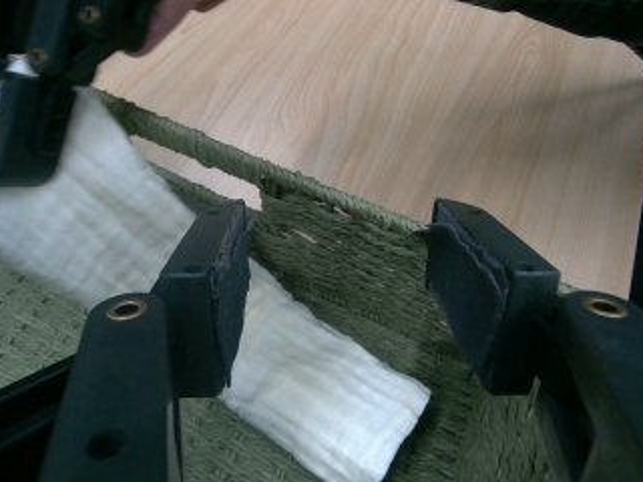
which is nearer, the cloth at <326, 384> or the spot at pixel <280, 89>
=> cloth at <326, 384>
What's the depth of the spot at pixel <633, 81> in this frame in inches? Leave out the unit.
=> 16.0
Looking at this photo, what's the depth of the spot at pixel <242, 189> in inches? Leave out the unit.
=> 12.7
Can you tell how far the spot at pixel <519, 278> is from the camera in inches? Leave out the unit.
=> 3.0
